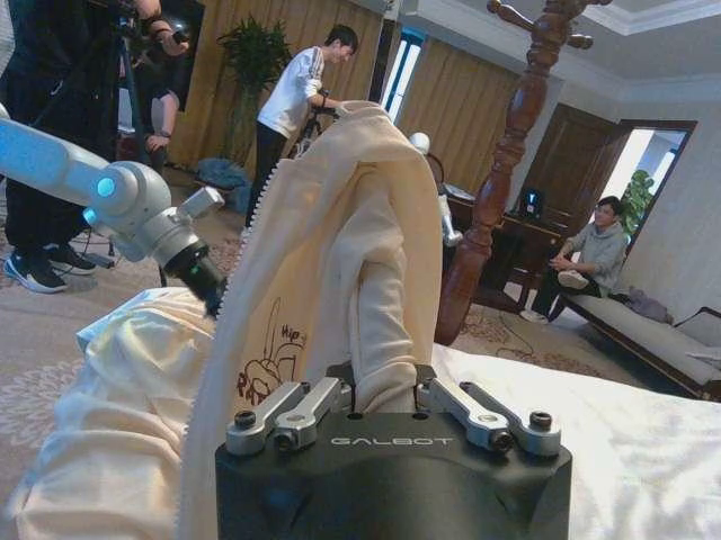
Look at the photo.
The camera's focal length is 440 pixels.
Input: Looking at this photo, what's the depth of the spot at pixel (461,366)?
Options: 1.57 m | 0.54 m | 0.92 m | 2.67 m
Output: 0.92 m
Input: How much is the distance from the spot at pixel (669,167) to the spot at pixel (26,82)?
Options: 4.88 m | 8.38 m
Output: 4.88 m
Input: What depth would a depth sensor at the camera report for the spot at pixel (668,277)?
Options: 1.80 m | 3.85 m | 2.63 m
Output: 3.85 m
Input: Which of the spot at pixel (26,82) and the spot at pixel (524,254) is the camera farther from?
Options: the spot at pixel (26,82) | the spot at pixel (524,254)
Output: the spot at pixel (524,254)
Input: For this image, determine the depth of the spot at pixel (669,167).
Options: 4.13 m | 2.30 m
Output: 4.13 m
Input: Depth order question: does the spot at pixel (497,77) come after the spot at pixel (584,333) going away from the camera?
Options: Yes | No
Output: Yes
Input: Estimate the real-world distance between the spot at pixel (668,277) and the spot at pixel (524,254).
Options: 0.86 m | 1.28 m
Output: 1.28 m
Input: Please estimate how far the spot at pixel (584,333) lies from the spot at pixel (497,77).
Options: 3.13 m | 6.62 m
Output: 3.13 m
